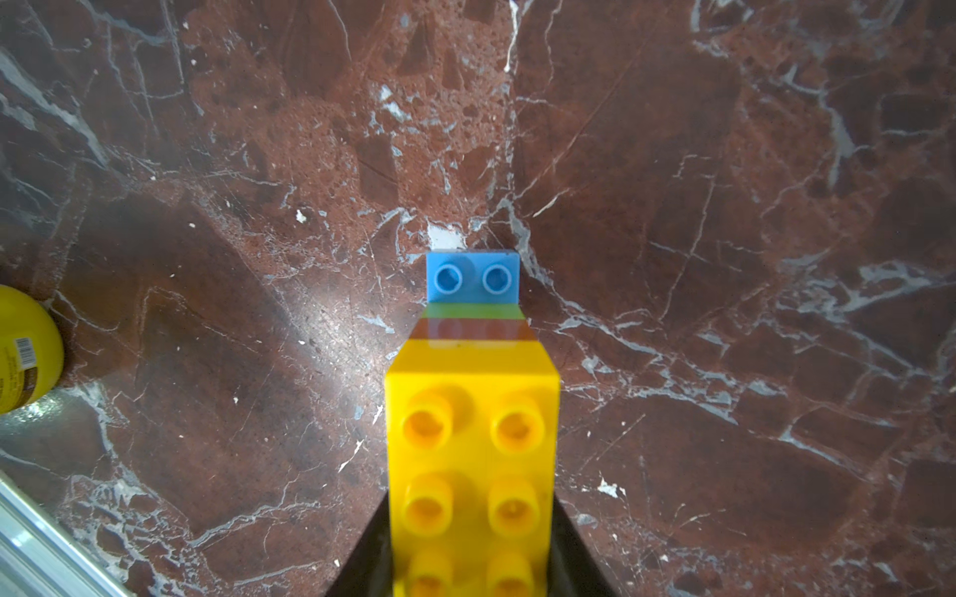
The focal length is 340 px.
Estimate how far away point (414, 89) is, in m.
0.16
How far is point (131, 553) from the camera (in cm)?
23.7
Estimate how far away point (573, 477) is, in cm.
18.8
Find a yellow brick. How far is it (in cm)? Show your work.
Position in the image: (469, 392)
Opposite edges: (389, 468), (554, 468)
Apparent span = 554 - 389 = 165 px
Physical span ≈ 3.1 cm
Depth = focal length * physical span / apparent span = 340 * 3.1 / 165 = 6.4 cm
